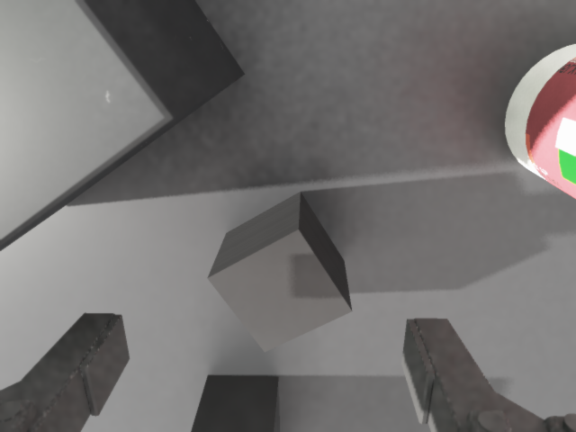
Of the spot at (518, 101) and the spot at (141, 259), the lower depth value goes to the spot at (518, 101).
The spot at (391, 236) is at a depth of 162mm.
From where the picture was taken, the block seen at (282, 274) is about 132mm away.
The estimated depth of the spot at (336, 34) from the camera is 136mm.
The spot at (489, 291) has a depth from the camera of 170mm.
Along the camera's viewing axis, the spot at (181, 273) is 173mm out.
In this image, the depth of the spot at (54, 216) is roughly 166mm.
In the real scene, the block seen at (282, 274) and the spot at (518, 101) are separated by 93mm, point to point.
